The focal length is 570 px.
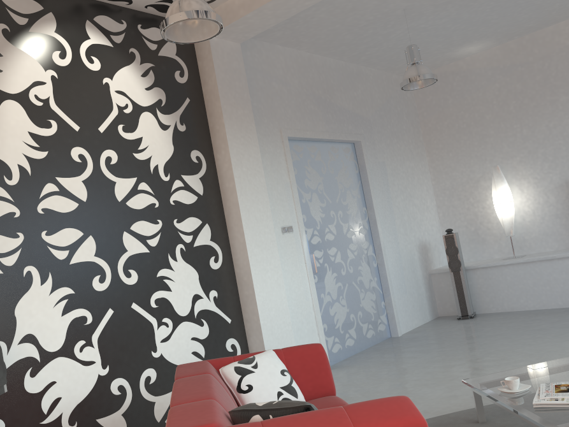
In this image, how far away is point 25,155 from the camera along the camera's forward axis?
12.6 feet

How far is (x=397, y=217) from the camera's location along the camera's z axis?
293 inches

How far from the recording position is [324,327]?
6026 millimetres

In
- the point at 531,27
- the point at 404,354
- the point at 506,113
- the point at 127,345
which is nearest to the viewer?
the point at 127,345

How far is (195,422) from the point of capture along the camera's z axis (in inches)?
82.3

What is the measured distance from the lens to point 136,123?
456 centimetres

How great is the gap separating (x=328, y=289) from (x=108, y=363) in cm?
280

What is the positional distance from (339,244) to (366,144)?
1.45 metres

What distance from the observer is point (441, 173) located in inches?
326

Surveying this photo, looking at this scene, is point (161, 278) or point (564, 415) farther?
point (161, 278)

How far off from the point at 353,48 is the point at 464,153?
8.07 feet

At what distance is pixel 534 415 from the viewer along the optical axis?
2699 mm

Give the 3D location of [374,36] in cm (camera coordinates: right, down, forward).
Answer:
(102, -201, 640)

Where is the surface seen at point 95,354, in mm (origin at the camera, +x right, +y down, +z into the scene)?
(-1312, 975, 3945)

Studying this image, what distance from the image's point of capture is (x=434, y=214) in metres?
8.27

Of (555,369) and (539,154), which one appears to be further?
(539,154)

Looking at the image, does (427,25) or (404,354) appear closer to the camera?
(404,354)

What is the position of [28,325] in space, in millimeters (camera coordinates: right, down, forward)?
(-1637, 715, 3645)

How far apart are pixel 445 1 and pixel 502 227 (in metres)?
3.38

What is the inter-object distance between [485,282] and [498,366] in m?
2.77

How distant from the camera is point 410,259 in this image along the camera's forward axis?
24.6 ft

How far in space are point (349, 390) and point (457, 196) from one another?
4.21 meters

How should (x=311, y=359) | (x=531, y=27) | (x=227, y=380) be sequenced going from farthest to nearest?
(x=531, y=27) > (x=311, y=359) > (x=227, y=380)
